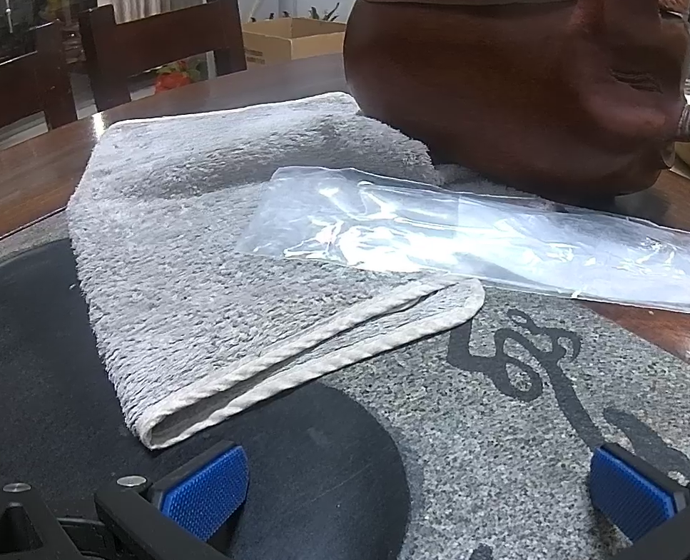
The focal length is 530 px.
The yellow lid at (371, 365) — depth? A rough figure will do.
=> This image doesn't seem to have a yellow lid in it.
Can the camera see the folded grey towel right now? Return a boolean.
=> True
